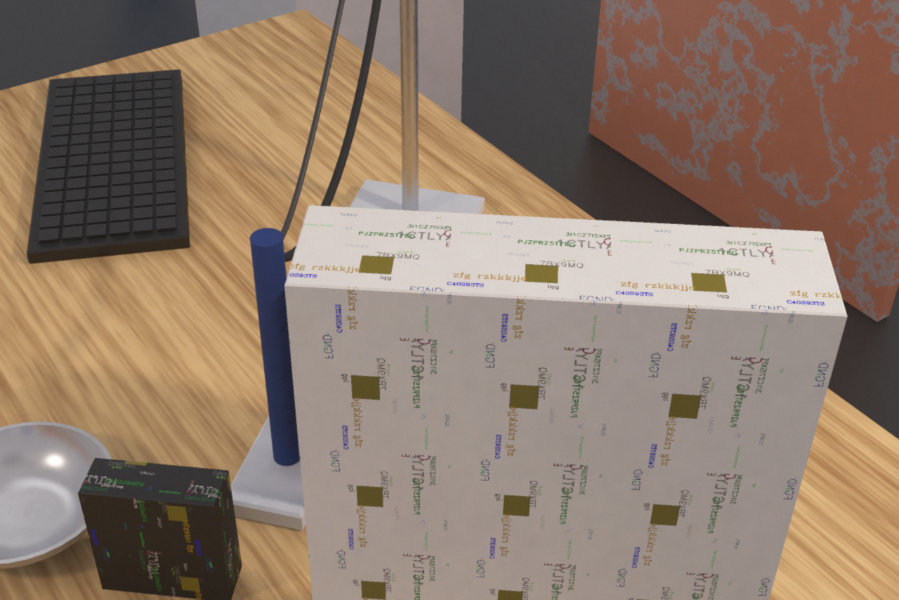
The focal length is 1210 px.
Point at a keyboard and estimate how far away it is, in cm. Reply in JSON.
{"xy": [111, 168], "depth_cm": 108.7}
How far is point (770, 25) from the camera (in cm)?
198.8
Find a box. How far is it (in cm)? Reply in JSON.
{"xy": [161, 528], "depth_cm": 69.4}
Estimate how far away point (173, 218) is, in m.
1.020
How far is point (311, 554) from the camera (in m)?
0.573
